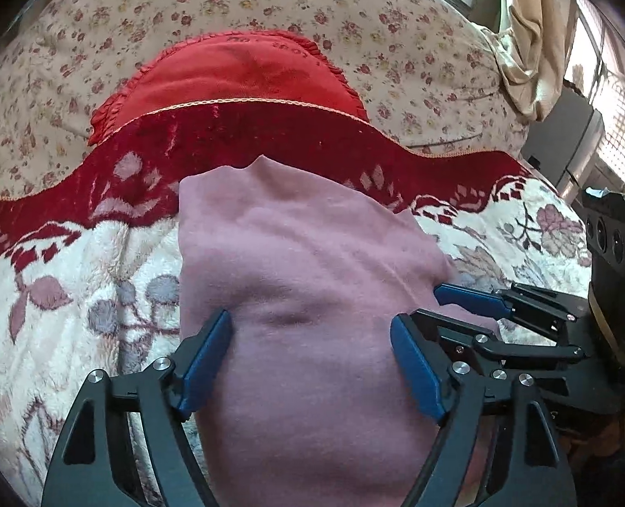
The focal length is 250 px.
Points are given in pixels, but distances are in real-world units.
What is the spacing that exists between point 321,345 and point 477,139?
632 mm

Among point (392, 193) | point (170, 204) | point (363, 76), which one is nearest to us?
point (170, 204)

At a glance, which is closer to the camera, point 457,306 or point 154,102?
point 457,306

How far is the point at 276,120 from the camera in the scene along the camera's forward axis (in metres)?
0.23

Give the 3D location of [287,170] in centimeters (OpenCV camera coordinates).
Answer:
(-2.2, -7.3, 21.0)

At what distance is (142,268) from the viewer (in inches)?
5.71

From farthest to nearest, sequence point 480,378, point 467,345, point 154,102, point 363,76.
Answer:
point 363,76, point 154,102, point 467,345, point 480,378

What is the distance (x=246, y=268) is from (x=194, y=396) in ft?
0.24

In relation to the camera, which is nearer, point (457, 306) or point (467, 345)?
point (467, 345)

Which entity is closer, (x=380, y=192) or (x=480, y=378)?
(x=480, y=378)

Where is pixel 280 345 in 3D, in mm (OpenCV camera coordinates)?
(-15, 42, 109)

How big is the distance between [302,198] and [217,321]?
0.442ft

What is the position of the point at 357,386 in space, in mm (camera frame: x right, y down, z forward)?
(20, 59, 99)

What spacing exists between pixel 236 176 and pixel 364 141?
169 mm

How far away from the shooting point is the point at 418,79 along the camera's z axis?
16.91 inches

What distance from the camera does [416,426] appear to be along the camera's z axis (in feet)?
0.29

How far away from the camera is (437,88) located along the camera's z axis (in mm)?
450

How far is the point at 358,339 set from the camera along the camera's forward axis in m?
0.12

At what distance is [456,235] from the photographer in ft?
1.02

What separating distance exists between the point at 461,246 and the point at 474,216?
161 millimetres

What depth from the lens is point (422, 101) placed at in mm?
433

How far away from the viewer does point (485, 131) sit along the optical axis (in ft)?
1.58

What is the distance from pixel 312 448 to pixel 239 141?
23.3 cm
